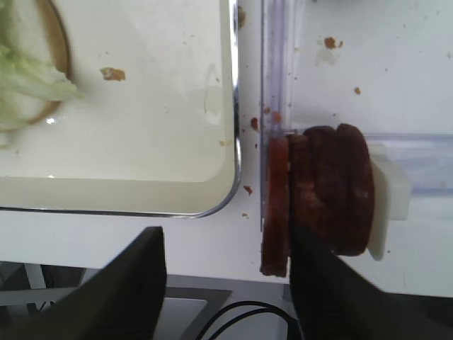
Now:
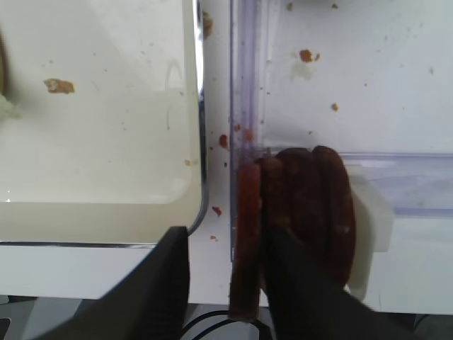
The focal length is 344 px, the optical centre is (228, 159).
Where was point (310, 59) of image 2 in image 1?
[334, 46]
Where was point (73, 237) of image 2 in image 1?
[122, 207]
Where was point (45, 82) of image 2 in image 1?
[101, 70]
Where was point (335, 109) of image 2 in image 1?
[358, 92]
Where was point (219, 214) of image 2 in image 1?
[249, 192]
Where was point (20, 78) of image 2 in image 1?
[80, 68]
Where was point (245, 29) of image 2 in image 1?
[275, 20]
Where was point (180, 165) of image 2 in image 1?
[215, 145]
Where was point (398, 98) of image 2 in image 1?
[418, 82]
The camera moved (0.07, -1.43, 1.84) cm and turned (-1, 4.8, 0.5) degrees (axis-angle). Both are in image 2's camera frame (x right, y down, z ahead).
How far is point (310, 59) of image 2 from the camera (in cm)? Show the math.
Same point in image 1: (334, 46)
Lens distortion: small
Without the rotation = (334, 46) rotated by (1, -4.8, -0.5) degrees = (303, 41)
Parallax in y = 41 - 59 = -18 px
Pixels from centre = 41 - 159 = -118 px
Depth = (focal length · move down - pixels from centre · move ahead) / parallax = (344 · (-1.43) - (-118) · 1.84) / (-18) = (-491.92 - (-217.12)) / (-18) = -274.8 / (-18) = 15.3 cm
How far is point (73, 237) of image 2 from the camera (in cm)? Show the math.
Same point in image 1: (122, 207)
Lens distortion: small
Without the rotation = (122, 207) rotated by (1, -4.8, -0.5) degrees = (90, 203)
Parallax in y = 203 - 237 = -34 px
Pixels from centre = 203 - 159 = 44 px
Depth = (focal length · move down - pixels from centre · move ahead) / parallax = (344 · (-1.43) - 44 · 1.84) / (-34) = (-491.92 - 80.96) / (-34) = -572.88 / (-34) = 16.8 cm
